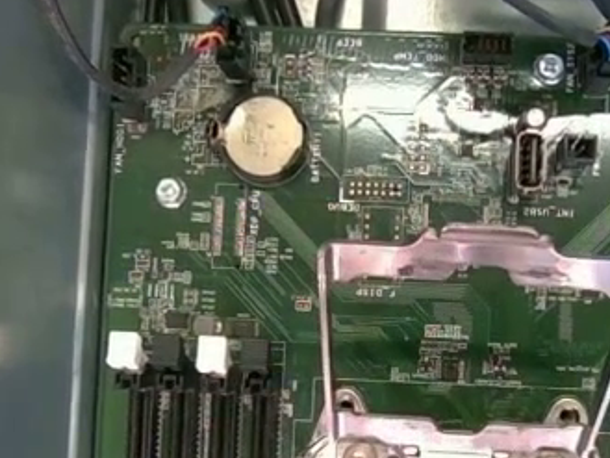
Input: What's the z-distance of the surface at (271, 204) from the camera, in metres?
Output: 0.192 m
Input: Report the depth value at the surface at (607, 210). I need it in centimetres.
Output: 17.9 cm
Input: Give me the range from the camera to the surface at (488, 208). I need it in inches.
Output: 7.2 in
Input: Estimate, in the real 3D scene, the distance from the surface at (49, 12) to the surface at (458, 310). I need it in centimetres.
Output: 11.2 cm
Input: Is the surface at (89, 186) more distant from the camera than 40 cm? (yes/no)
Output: no
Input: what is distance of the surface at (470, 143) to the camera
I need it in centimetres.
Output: 18.7 cm
